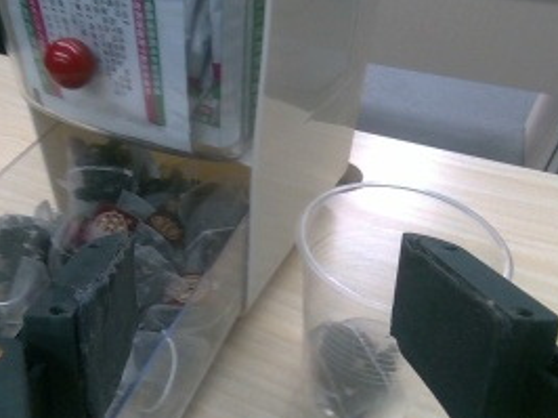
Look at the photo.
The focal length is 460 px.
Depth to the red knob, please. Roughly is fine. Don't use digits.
sixteen centimetres
